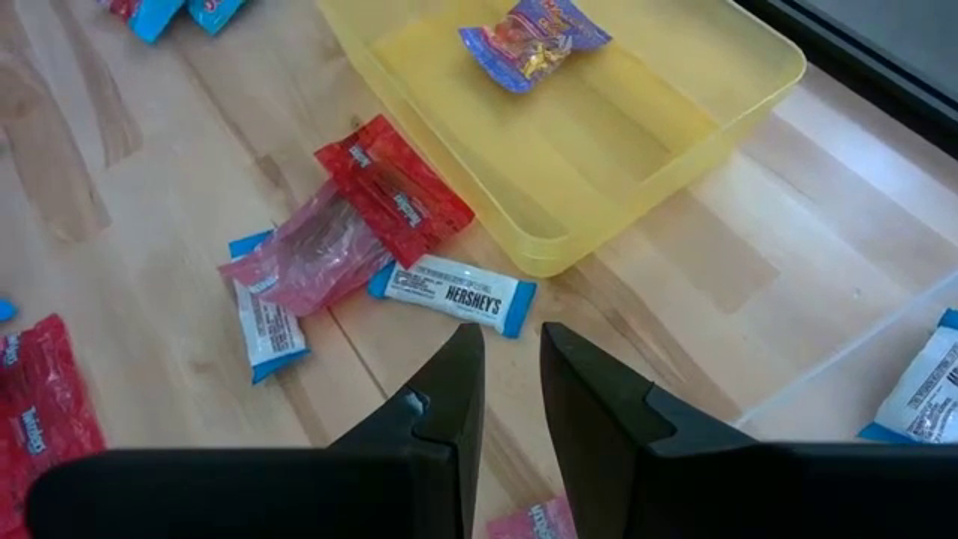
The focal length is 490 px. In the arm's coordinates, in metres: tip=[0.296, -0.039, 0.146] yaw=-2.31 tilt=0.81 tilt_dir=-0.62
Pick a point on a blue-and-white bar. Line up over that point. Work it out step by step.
Blue-and-white bar: at (921, 391)
Spot straight below the gripper: (536, 433)
Offset right in the image ≈ 0.180 m
Offset up in the image ≈ 0.015 m
Image right, in the arm's axes = (cos(yaw), sin(yaw)) = (cos(-2.31), sin(-2.31)) = (-0.674, -0.739)
Image up, in the arm's axes = (-sin(yaw), cos(yaw)) = (0.739, -0.674)
Move = offset right × image right + offset up × image up = 0.180 × (-0.674, -0.739) + 0.015 × (0.739, -0.674) = (-0.110, -0.143) m
Goal = tip + move = (0.296, -0.039) + (-0.110, -0.143) = (0.186, -0.182) m
Distance to move = √((-0.110)² + (-0.143)²) = 0.180 m
Lined up before moving (within 0.02 m)? 0.180 ≥ 0.02, so no
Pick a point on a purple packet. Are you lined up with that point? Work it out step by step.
Purple packet: at (535, 36)
Spot straight below the gripper: (536, 433)
Offset right in the image ≈ 0.012 m
Offset up in the image ≈ 0.261 m
Image right, in the arm's axes = (cos(yaw), sin(yaw)) = (cos(-2.31), sin(-2.31)) = (-0.674, -0.739)
Image up, in the arm's axes = (-sin(yaw), cos(yaw)) = (0.739, -0.674)
Move = offset right × image right + offset up × image up = 0.012 × (-0.674, -0.739) + 0.261 × (0.739, -0.674) = (0.185, -0.185) m
Goal = tip + move = (0.296, -0.039) + (0.185, -0.185) = (0.481, -0.224) m
Distance to move = √(0.185² + (-0.185)²) = 0.262 m
Lined up (within 0.02 m)? 0.262 ≥ 0.02, so no
